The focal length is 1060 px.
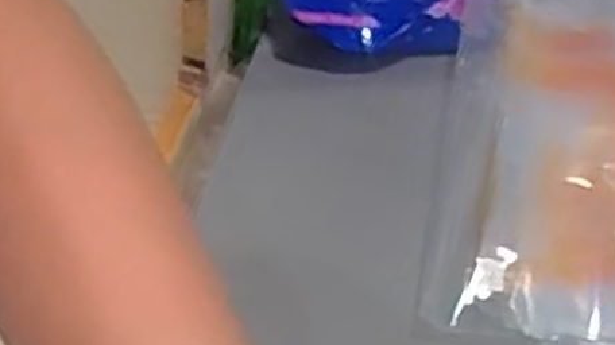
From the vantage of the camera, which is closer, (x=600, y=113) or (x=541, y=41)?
(x=600, y=113)

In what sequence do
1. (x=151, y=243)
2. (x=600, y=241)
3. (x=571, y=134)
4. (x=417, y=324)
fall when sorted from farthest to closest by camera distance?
(x=571, y=134), (x=600, y=241), (x=417, y=324), (x=151, y=243)

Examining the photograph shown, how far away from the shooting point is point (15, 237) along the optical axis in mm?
279

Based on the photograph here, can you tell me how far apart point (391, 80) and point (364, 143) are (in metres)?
0.047

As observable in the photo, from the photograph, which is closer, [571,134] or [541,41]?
[571,134]

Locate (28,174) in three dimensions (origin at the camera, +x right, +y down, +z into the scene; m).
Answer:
(-0.074, 0.001, 0.277)

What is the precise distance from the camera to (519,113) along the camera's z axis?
576 mm

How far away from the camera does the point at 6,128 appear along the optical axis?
0.935 ft

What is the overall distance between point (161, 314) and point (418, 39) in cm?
38.4

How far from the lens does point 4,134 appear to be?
0.936 feet

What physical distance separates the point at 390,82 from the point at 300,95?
5.3 cm

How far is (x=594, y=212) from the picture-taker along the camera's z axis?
494 millimetres

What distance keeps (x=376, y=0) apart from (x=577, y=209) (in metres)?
0.184

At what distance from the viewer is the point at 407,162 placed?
1.860 ft

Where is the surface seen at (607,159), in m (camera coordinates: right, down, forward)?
(0.153, -0.007, 0.544)

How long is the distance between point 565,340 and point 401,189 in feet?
0.486

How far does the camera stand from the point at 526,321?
0.442 meters

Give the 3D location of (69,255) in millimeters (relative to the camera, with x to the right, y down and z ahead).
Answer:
(-60, 21, 266)

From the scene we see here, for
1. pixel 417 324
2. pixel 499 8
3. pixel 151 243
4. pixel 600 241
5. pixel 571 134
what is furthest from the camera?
pixel 499 8

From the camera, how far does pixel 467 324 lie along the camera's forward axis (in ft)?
1.457

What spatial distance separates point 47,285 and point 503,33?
414 millimetres

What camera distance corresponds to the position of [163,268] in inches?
10.29

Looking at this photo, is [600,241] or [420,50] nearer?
[600,241]
